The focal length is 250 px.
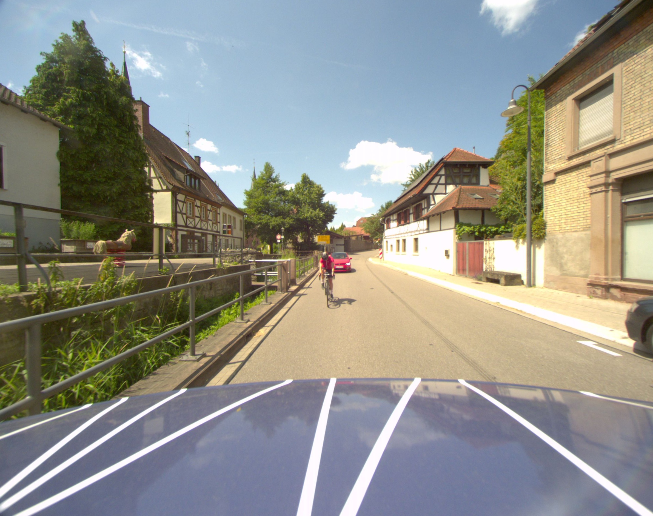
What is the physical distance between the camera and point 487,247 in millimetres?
11222

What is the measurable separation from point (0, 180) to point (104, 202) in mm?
3573

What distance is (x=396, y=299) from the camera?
8.31 meters

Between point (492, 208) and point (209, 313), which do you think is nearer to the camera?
point (209, 313)

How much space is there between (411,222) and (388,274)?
734 centimetres

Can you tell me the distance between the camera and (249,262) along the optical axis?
10015 millimetres

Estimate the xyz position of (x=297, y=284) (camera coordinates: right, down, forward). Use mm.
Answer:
(-1342, 1216, 11798)

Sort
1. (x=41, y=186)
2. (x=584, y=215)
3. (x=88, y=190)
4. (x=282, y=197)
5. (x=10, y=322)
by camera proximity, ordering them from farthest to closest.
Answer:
(x=282, y=197) > (x=88, y=190) > (x=41, y=186) > (x=584, y=215) > (x=10, y=322)

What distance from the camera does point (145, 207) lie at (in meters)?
16.4

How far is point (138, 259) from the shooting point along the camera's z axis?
11.9 meters

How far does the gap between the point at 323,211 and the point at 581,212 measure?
39.6 metres

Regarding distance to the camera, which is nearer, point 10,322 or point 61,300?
point 10,322

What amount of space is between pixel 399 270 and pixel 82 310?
670 inches

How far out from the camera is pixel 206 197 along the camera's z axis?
24970 millimetres

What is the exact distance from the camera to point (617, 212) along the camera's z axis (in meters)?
6.30

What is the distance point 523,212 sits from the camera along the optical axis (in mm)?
10072

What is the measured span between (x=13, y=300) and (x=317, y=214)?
39415 mm

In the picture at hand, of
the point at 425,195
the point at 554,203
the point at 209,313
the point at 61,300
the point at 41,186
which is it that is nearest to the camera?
the point at 61,300

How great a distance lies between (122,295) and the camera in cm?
343

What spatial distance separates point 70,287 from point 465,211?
15282 mm

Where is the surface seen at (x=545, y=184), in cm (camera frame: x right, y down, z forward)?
(742, -249, 816)

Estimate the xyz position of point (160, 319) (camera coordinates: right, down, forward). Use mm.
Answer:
(-3024, 1124, 4681)

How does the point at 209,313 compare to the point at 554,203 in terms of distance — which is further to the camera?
the point at 554,203
